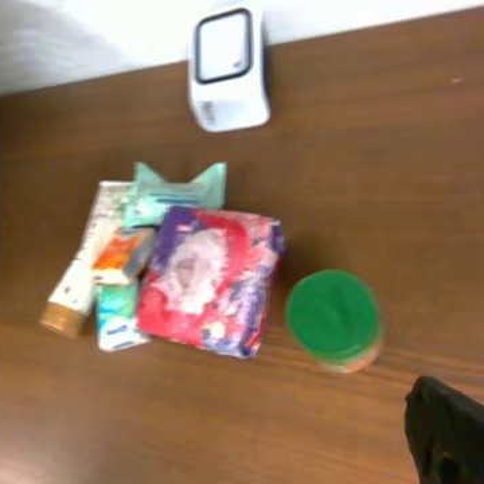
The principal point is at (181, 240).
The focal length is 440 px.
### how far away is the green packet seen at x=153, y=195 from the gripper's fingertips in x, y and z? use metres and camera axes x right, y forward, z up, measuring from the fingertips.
(-0.032, 0.414, 0.087)

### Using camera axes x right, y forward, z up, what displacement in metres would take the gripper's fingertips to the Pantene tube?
(-0.126, 0.403, -0.035)

